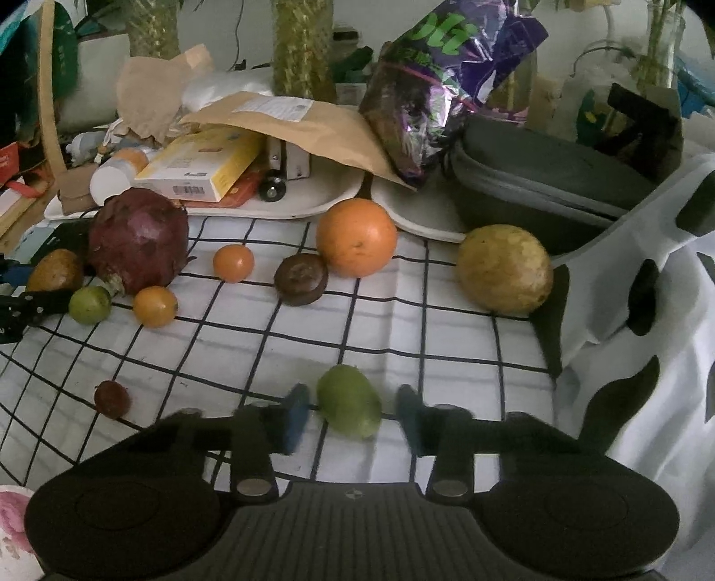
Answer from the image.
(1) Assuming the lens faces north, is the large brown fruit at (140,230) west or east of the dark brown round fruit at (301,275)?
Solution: West.
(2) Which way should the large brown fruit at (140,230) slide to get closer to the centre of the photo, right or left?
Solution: Right.
